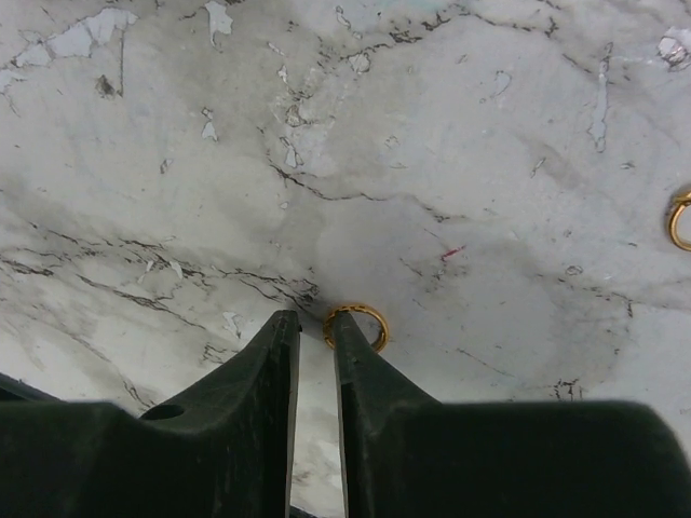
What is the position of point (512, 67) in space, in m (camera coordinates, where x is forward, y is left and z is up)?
(0.106, -0.037, 0.043)

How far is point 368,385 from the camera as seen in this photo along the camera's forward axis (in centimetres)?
8.5

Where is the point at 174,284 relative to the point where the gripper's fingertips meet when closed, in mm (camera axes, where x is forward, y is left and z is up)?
(6, 48, 11)

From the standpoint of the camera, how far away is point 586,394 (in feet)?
0.493

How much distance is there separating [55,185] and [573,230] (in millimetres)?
152

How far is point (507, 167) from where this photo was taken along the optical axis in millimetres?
118

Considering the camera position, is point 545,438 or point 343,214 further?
point 343,214

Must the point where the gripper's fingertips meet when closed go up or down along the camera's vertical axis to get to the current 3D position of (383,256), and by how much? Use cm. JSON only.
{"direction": "up", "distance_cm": 2.1}

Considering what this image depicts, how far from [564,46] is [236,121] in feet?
0.260

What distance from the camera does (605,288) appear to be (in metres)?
0.130

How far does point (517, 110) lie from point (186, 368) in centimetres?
14.2

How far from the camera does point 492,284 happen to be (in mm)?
135

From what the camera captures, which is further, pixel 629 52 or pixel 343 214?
pixel 343 214

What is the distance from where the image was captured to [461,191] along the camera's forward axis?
12.3 cm

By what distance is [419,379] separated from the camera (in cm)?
15.9

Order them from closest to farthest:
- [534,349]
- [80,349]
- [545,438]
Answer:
[545,438]
[534,349]
[80,349]

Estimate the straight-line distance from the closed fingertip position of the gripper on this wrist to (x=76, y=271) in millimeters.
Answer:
86

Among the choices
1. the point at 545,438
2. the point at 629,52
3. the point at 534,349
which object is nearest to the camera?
the point at 545,438

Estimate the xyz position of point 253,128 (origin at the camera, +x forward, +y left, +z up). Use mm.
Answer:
(123, 24, 34)

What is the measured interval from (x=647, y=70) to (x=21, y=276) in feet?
0.655

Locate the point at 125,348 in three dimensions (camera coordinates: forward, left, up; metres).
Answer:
(0.176, 0.084, -0.034)

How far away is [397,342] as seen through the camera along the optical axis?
15.2 cm

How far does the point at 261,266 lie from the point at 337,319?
2.9 cm

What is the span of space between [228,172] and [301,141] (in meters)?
0.024

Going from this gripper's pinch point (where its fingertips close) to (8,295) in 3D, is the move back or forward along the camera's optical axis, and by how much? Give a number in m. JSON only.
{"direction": "forward", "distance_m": 0.023}

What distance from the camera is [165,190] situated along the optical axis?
137mm

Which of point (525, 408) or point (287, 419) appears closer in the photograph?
point (525, 408)
